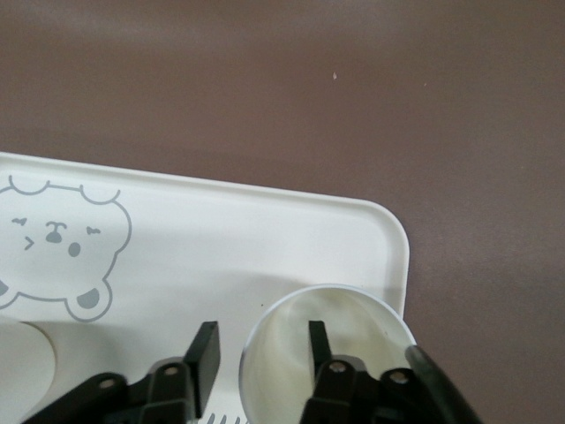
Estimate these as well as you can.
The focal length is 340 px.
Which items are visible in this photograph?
A white tray, a white cup, part of another white round object, black gripper fingers and a brown surface are visible.
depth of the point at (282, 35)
Approximately 24.9 cm
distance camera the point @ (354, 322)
Approximately 20.6 cm
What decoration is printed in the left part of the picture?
A grey outline of a cartoon bear.
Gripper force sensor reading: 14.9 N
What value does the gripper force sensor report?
14.9 N
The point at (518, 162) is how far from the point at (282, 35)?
Approximately 19.1 cm
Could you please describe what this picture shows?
The picture shows a black two-fingered gripper above a white cup on a white printed tray, which rests on a plain brown surface.
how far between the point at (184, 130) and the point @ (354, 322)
Approximately 17.2 cm
